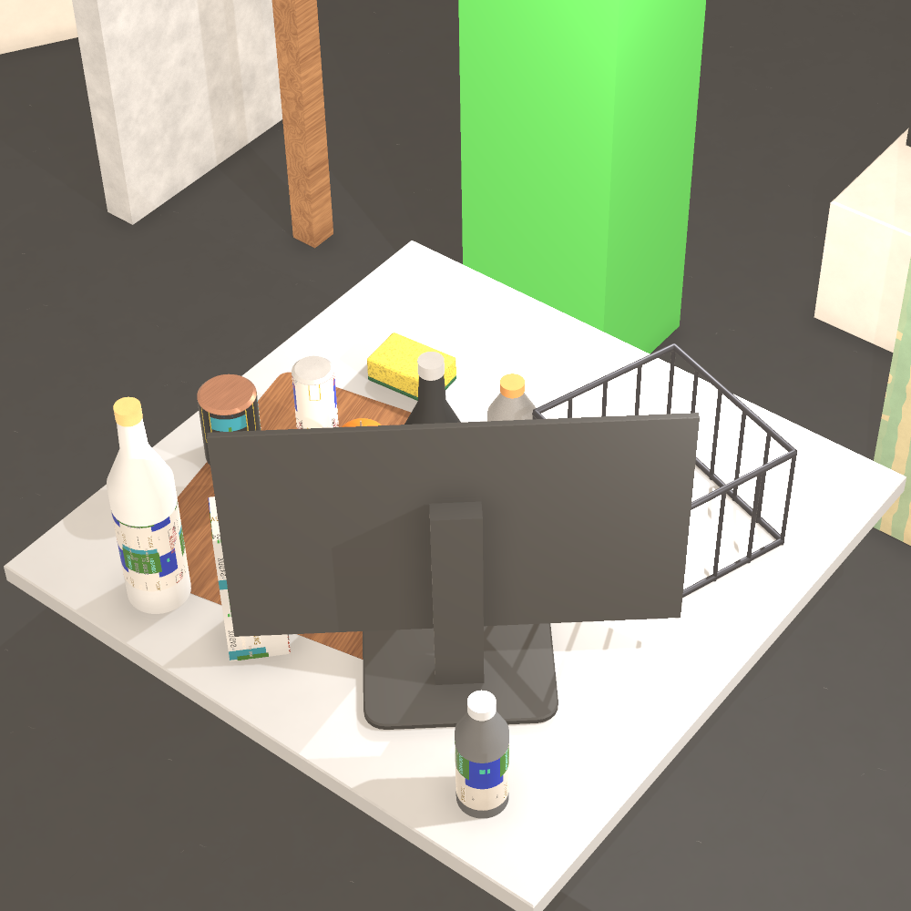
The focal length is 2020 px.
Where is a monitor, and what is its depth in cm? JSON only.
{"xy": [455, 547], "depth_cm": 213.8}
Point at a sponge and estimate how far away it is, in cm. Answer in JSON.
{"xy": [402, 365], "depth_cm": 264.6}
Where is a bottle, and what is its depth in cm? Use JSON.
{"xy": [482, 758], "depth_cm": 210.4}
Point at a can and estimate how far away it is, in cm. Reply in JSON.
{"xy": [314, 393], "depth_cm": 249.4}
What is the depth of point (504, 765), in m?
2.132
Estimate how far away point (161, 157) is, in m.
4.177
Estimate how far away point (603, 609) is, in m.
2.259
